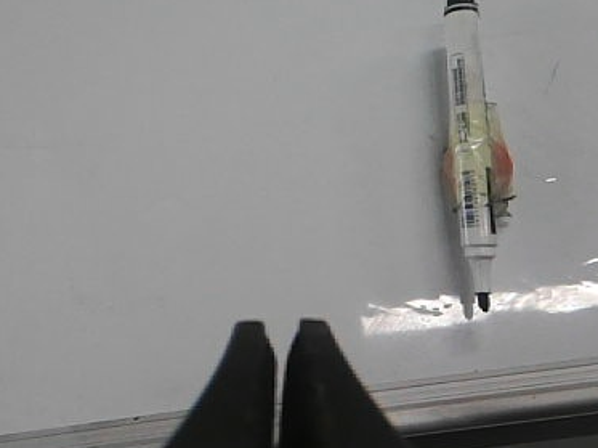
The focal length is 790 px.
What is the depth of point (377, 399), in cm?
32.5
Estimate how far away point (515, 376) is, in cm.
32.7
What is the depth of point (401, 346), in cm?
33.2
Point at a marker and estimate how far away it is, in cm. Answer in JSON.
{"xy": [468, 143], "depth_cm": 33.1}
